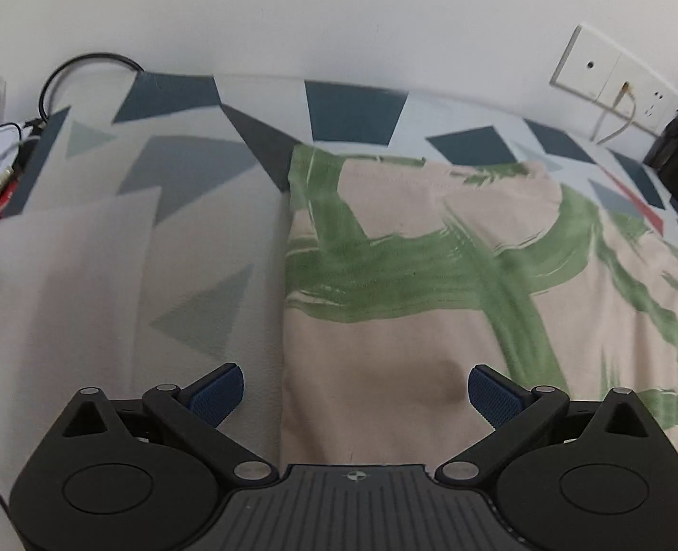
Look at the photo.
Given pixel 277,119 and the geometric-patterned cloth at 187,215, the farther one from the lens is pixel 277,119.
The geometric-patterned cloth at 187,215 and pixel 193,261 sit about 4 cm from each other.
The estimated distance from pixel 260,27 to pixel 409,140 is 19 cm.
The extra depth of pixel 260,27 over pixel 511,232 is 6 cm.
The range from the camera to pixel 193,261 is 19 cm.
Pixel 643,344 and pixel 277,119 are 34 cm apart.
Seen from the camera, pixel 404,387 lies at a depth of 15 cm.
